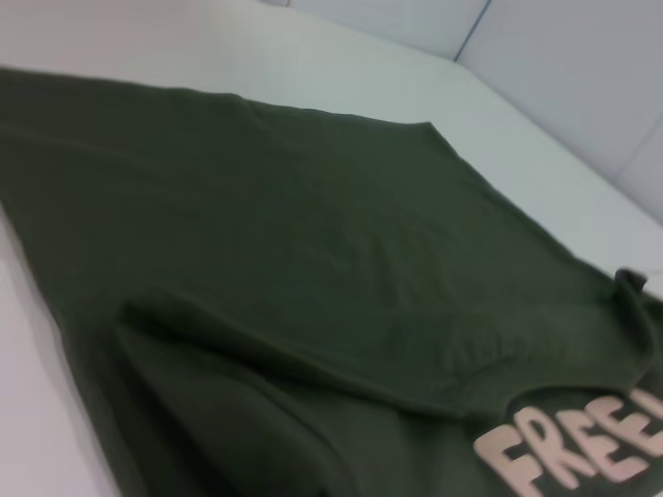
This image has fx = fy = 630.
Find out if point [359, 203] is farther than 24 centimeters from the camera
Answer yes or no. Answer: yes
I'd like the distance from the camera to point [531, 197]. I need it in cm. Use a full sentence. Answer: Point [531, 197] appears at a camera distance of 71.7 centimeters.
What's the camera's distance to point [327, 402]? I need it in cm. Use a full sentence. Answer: From the lens, point [327, 402] is about 31.1 centimeters away.
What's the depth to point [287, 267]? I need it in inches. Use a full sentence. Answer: Point [287, 267] sits 15.5 inches from the camera.
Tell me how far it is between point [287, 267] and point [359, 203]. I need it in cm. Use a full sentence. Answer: The Euclidean distance from point [287, 267] to point [359, 203] measures 13.3 centimeters.
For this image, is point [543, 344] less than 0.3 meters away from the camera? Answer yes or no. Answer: no
